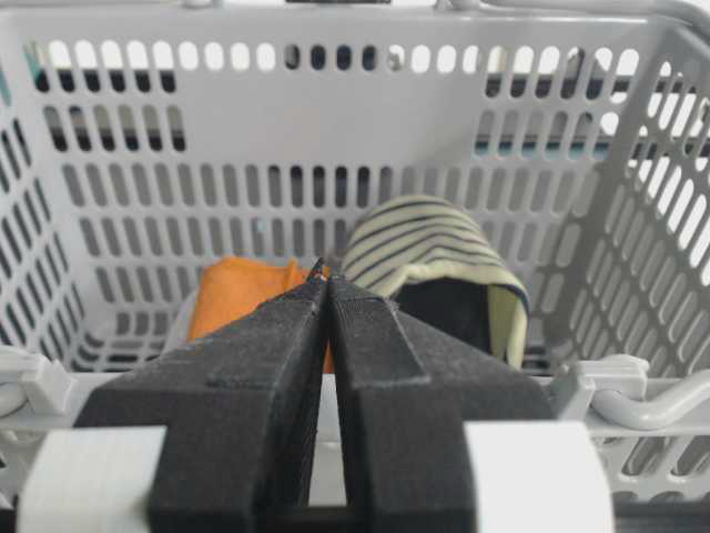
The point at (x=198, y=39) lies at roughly 14.3 in from the camera.
